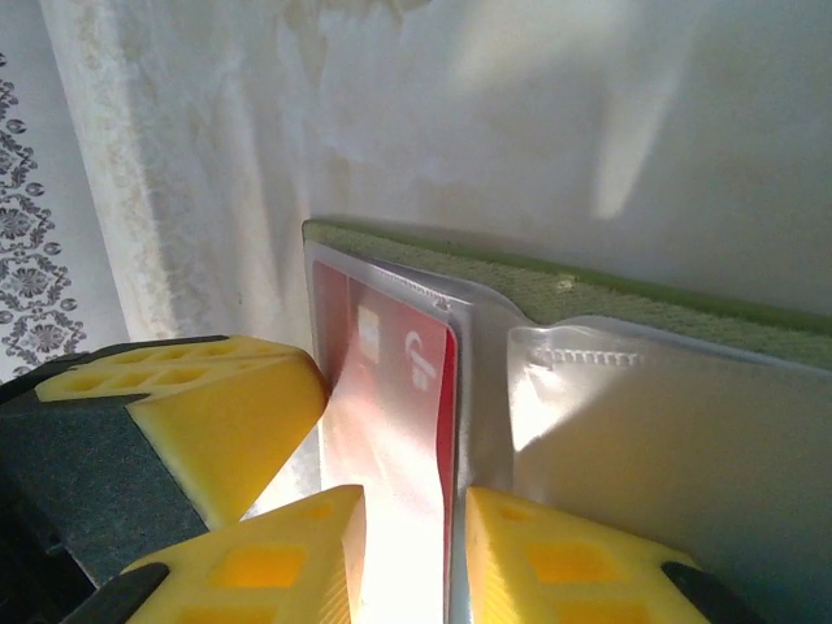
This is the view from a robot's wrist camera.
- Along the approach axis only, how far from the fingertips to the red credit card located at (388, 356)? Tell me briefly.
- 4 centimetres more.
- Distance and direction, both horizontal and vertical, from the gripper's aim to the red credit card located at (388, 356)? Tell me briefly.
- Correction is 1 centimetre to the left and 1 centimetre up.
